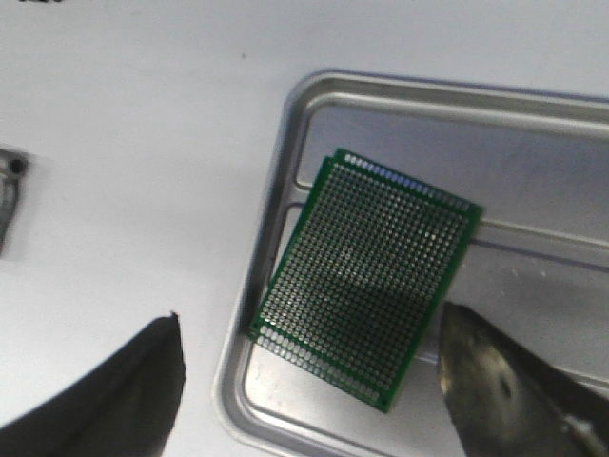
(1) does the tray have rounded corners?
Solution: yes, it does
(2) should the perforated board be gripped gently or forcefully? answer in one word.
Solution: gently
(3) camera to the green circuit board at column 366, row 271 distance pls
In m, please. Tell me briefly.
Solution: Approximately 0.182 metres.
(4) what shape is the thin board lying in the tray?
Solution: a flat rectangle
